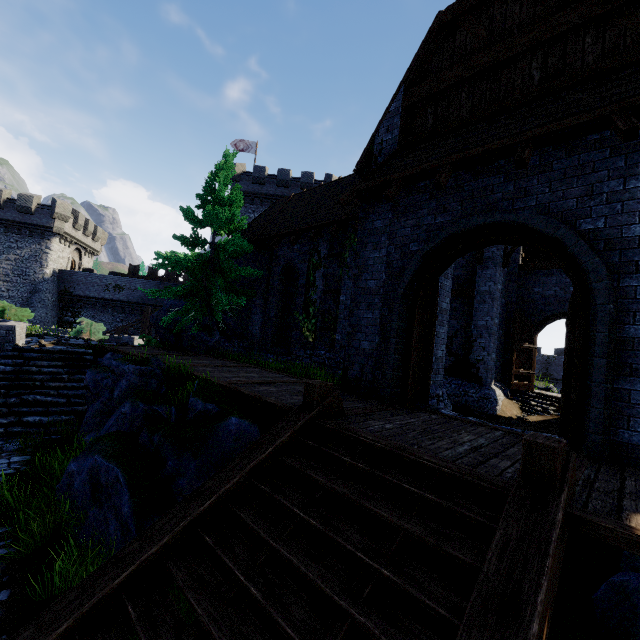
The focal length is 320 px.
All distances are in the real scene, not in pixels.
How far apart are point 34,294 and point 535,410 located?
42532 mm

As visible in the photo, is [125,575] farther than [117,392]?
No

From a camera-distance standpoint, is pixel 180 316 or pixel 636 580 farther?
pixel 180 316

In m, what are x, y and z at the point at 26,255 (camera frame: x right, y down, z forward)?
(-29.44, -6.47, 32.09)

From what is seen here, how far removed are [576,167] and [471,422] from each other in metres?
4.67

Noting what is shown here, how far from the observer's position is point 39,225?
32.0 meters

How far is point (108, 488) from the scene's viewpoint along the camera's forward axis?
441 cm

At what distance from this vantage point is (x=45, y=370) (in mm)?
9750

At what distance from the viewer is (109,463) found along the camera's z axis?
14.9ft

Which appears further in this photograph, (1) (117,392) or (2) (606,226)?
(1) (117,392)

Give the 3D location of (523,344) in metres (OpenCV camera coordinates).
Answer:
(9.32, 1.12, 14.65)

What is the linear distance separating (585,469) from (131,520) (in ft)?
18.7

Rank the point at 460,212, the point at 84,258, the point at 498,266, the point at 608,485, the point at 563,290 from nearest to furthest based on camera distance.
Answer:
the point at 608,485 → the point at 460,212 → the point at 498,266 → the point at 563,290 → the point at 84,258

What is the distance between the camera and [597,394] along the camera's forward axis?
178 inches

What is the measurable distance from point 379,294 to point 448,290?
3.69 meters

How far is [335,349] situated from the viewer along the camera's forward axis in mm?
12047

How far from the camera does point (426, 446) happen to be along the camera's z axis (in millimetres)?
4195

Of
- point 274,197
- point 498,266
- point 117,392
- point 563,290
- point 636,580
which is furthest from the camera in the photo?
point 274,197

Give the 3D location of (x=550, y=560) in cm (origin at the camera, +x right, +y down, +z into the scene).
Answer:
(166, 174, 231)

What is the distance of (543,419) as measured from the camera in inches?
509

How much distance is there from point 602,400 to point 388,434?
302 cm

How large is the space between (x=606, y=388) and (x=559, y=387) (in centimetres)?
3957

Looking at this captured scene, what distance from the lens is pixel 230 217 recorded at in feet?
45.1
